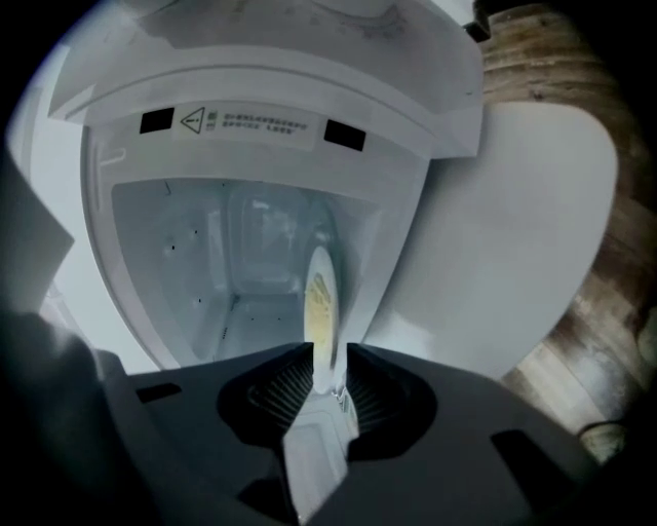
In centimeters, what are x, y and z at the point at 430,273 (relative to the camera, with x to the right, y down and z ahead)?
(8.1, 0.9, 11.2)

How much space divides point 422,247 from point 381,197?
0.06m

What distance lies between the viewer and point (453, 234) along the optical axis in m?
0.09

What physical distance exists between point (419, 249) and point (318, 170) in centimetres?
10.2

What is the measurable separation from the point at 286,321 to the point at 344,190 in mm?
321

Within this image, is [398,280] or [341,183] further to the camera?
[398,280]

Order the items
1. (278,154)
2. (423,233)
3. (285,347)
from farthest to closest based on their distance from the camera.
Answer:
(423,233)
(285,347)
(278,154)

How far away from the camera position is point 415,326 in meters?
0.12

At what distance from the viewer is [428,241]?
114 mm

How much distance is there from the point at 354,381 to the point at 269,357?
2.28 inches

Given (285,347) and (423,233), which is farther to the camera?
(423,233)

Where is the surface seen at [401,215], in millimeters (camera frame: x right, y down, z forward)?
(54, -36, 108)

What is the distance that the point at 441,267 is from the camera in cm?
10.3

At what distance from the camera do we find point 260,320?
32.1 cm

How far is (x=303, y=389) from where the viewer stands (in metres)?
0.09

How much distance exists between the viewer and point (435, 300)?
0.11m

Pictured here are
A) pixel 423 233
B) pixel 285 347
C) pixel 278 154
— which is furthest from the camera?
pixel 423 233

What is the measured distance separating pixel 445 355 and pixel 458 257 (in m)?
0.07

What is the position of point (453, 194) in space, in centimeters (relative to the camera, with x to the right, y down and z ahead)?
(9.2, -5.1, 9.2)

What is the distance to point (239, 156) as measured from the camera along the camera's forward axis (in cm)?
6.3

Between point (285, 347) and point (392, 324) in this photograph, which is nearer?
point (285, 347)

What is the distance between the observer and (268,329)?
30.8 cm

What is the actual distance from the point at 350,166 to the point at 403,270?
3.97 inches
